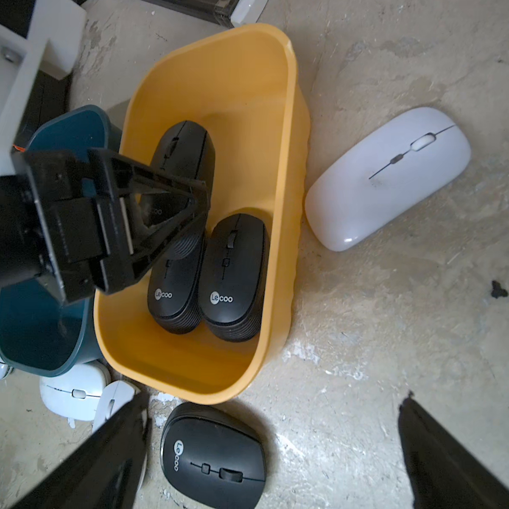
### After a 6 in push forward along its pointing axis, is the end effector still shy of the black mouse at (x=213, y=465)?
No

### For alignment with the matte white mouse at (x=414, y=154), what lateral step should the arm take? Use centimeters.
9.3 cm right to line up with the matte white mouse at (x=414, y=154).

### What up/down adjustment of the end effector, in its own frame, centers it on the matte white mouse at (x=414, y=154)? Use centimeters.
The TCP, moving up or down in the end effector's frame to center on the matte white mouse at (x=414, y=154), needs to go 5.9 cm up.

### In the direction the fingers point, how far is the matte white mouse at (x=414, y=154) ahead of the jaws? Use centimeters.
12.8 cm in the pointing direction.

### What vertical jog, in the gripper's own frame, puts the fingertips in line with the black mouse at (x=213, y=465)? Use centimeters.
The up/down offset of the black mouse at (x=213, y=465) from the tool axis, in the gripper's own frame, is 13.9 cm down.

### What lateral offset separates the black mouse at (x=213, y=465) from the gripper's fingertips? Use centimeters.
That's 4.0 cm left.

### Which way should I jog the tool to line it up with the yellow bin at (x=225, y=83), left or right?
Left for the yellow bin at (x=225, y=83).

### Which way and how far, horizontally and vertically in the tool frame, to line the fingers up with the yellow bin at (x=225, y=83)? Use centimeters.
The alignment correction needed for the yellow bin at (x=225, y=83) in the gripper's own frame is 4.0 cm left and 10.1 cm up.

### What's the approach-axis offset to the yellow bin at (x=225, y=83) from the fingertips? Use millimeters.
About 234 mm.

